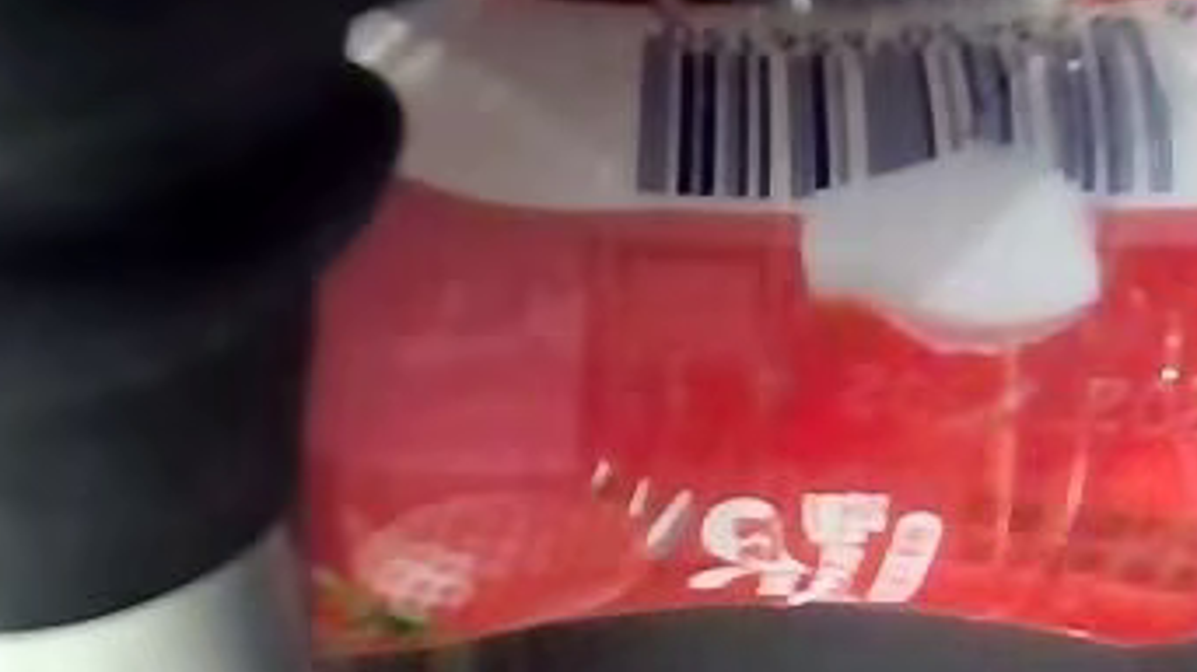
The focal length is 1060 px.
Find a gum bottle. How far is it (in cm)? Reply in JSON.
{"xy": [890, 404], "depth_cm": 8.0}
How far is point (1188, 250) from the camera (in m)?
0.077
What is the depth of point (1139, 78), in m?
0.080
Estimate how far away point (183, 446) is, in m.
0.061
